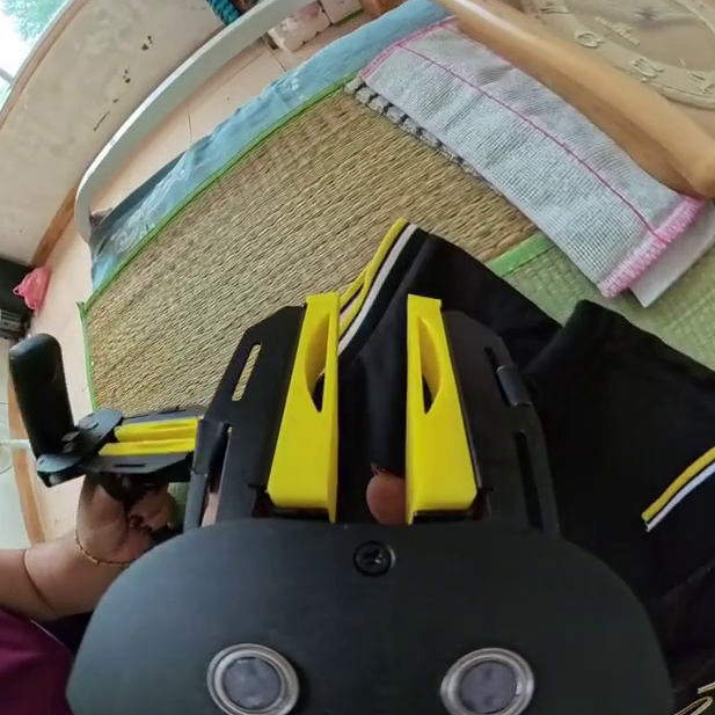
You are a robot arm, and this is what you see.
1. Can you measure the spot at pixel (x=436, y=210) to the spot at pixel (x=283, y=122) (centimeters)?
21.6
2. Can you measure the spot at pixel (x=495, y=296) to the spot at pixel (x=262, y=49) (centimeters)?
212.8
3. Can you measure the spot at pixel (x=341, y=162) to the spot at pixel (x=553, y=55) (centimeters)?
19.8
